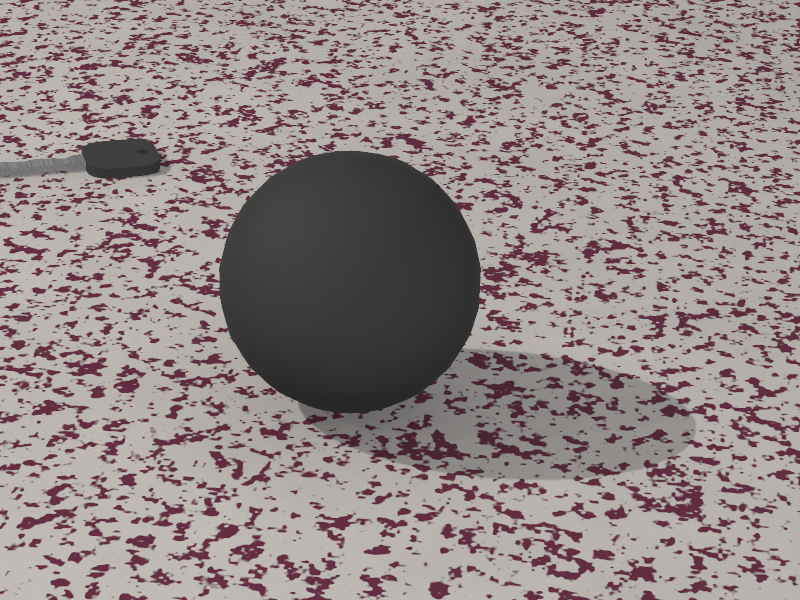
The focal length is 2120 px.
the key seen at column 97, row 160 distance to camera (mm): 687
range to the ball seen at column 350, row 281 (mm): 508
distance the key seen at column 97, row 160 to the ball seen at column 350, row 281 (mm): 203
point column 383, row 334 camera depth (mm): 512
closest between point column 255, row 259 and point column 561, row 32: point column 255, row 259
